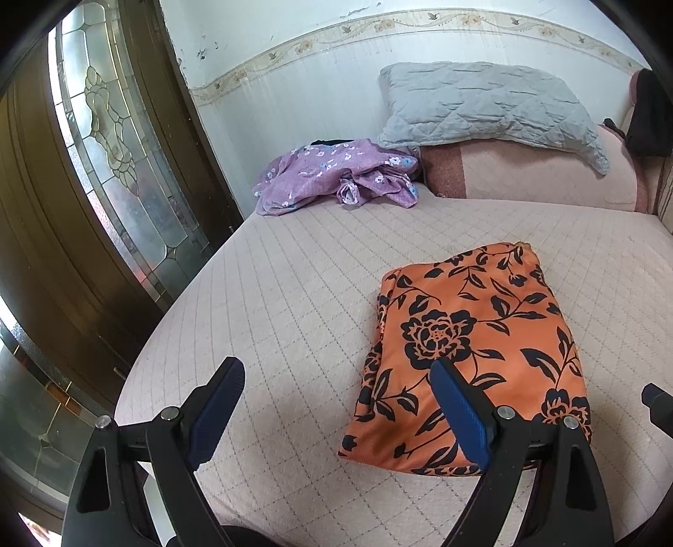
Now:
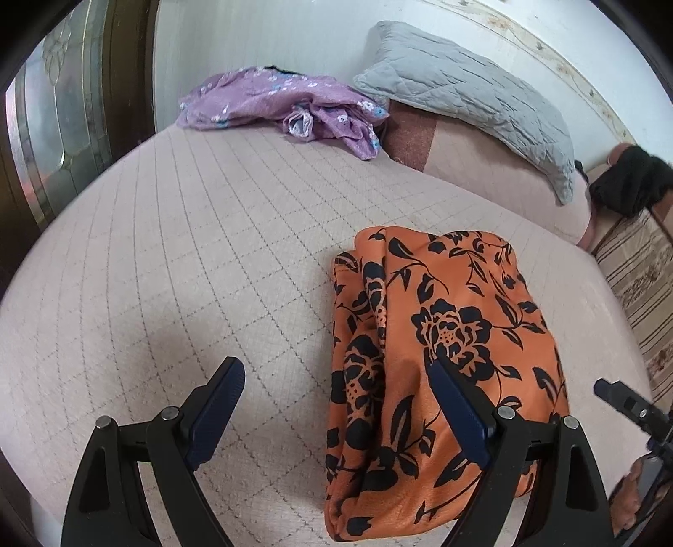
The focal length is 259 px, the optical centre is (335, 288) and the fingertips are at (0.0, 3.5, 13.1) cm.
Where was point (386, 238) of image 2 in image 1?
[397, 277]
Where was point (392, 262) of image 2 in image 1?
[395, 292]
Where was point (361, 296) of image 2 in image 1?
[379, 317]
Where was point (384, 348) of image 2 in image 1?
[382, 345]
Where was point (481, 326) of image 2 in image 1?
[467, 323]
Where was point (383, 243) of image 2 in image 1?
[394, 280]
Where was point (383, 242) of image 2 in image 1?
[394, 280]
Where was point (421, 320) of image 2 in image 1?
[410, 325]
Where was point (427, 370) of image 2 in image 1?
[411, 357]
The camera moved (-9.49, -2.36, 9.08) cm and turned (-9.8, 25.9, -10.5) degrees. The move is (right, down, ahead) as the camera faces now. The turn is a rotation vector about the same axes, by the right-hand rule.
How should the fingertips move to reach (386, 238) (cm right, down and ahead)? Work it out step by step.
Same point in image 1: (397, 277)
Lens distortion: small
Without the rotation = (397, 277) rotated by (9.8, -25.9, 10.5) degrees = (284, 232)
Parallax in x = 284 - 386 = -102 px
Pixels from centre = 284 - 335 = -51 px
Depth = (focal length * move right - pixels from centre * move ahead) / parallax = (259 * (-9.49) - (-51) * 9.08) / (-102) = (-2457.91 - (-463.08)) / (-102) = -1994.83 / (-102) = 19.6 cm
Right of the camera ≈ 4.0 cm
Down from the camera ≈ -3.9 cm
Offset = (right, down, depth) - fingertips = (4.0, -3.9, 19.6) - (0.0, 3.5, 13.1) = (4.0, -7.4, 6.5) cm
Between the fingers? no
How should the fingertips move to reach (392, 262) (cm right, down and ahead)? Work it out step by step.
Same point in image 1: (395, 292)
Lens distortion: small
Without the rotation = (395, 292) rotated by (9.8, -25.9, 10.5) degrees = (279, 247)
Parallax in x = 279 - 392 = -113 px
Pixels from centre = 279 - 335 = -56 px
Depth = (focal length * move right - pixels from centre * move ahead) / parallax = (259 * (-9.49) - (-56) * 9.08) / (-113) = (-2457.91 - (-508.48)) / (-113) = -1949.43 / (-113) = 17.3 cm
Right of the camera = (x - centre x) * depth / focal length = (392 - 335) * 17.3 / 259 = 3.8 cm
Down from the camera = (y - centre y) * depth / focal length = (262 - 288) * 17.3 / 259 = -1.7 cm
Offset = (right, down, depth) - fingertips = (3.8, -1.7, 17.3) - (0.0, 3.5, 13.1) = (3.8, -5.2, 4.2) cm
Between the fingers? no
